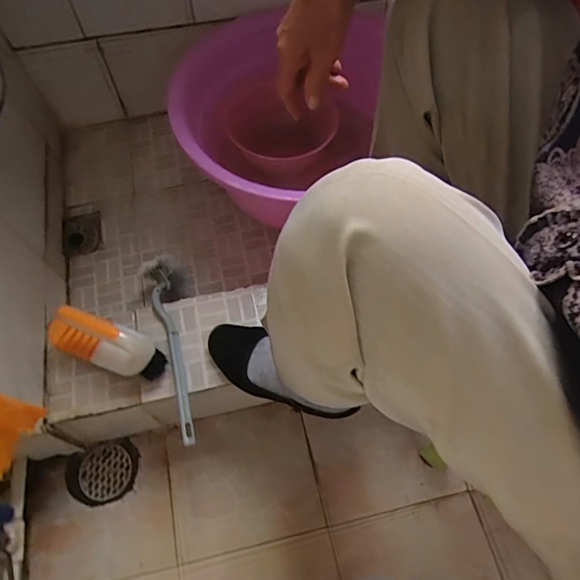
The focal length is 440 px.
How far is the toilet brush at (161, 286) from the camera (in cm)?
72.1
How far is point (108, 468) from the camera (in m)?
0.782
